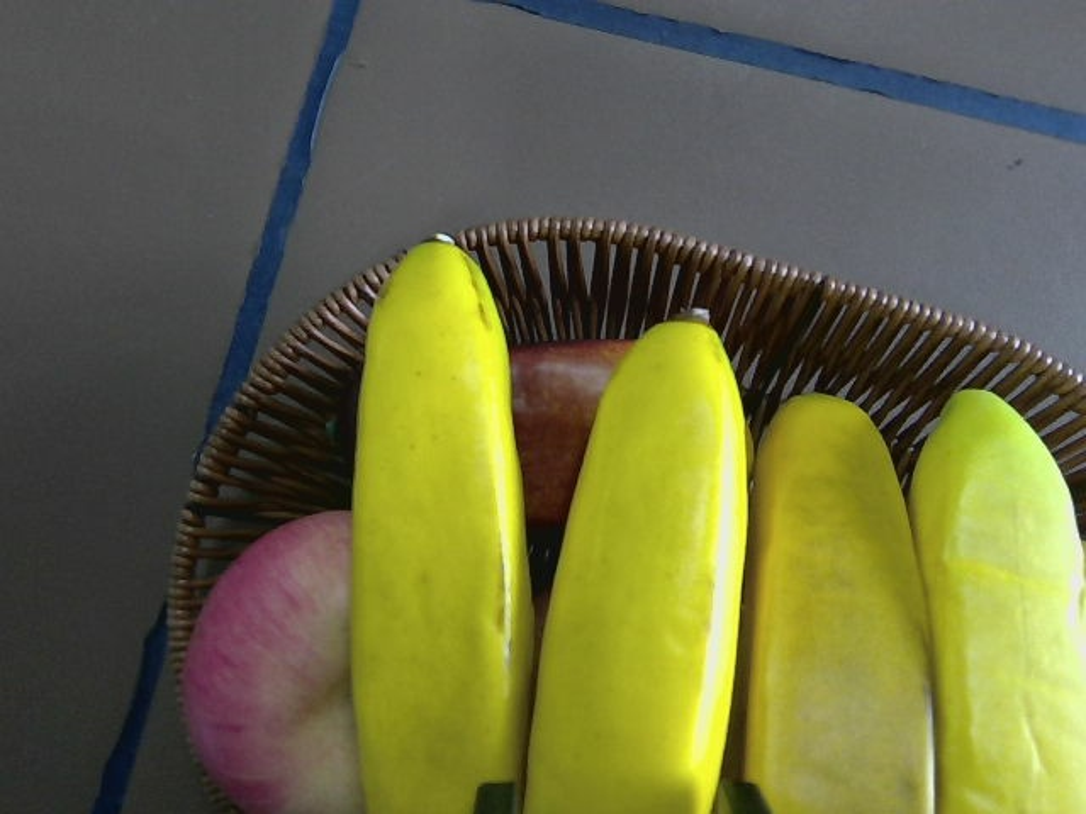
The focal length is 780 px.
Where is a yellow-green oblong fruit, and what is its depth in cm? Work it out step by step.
Pixel: (443, 645)
Edges: (353, 528), (523, 528)
Size in the image = 523 − 353 = 170 px
Real size ≈ 3.8 cm
Depth = focal length × real size / size in the image = 780 × 3.8 / 170 = 17.4 cm
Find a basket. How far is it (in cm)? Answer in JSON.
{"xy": [570, 278], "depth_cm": 24.4}
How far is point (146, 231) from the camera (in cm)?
28.8
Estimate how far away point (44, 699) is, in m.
0.281
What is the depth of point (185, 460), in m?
0.282
